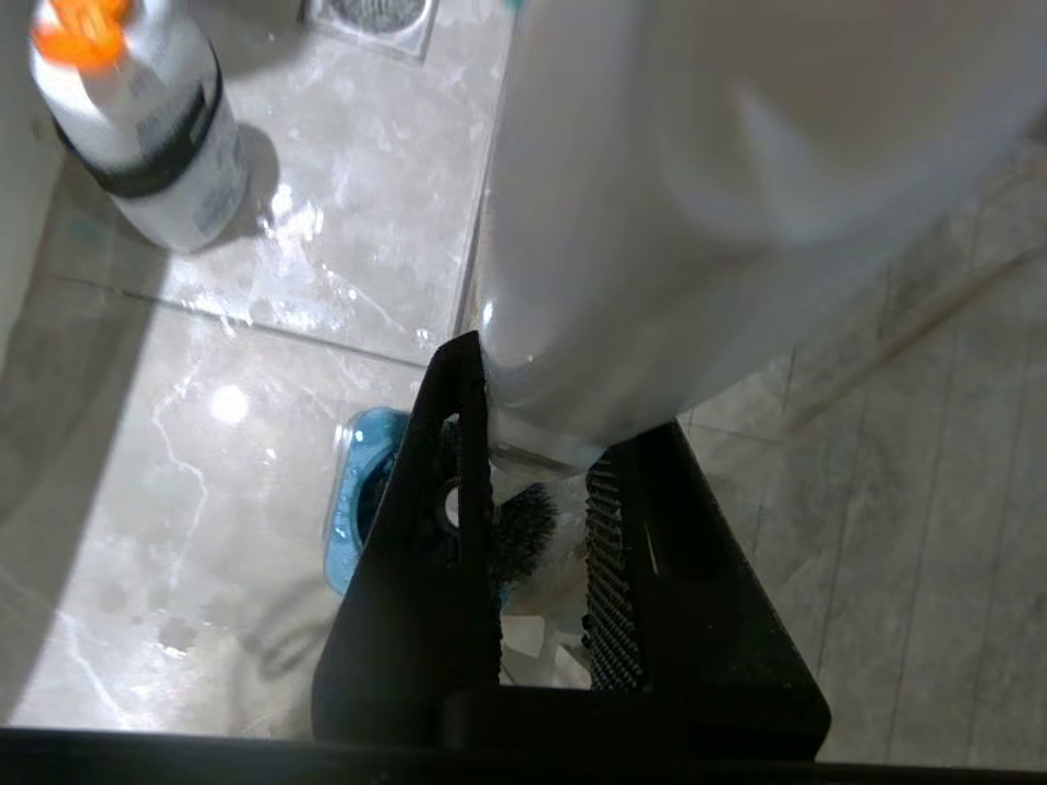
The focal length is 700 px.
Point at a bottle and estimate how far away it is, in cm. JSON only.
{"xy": [125, 67], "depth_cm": 27.9}
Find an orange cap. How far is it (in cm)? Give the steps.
Pixel: (82, 41)
Edge pixels: (32, 35), (123, 35)
Apparent span = 123 − 32 = 91 px
True span ≈ 3.4 cm
Depth = focal length × true span / apparent span = 700 × 3.4 / 91 = 26.2 cm
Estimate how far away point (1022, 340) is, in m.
0.670
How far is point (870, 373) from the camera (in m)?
0.632
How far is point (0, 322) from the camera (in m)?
0.486
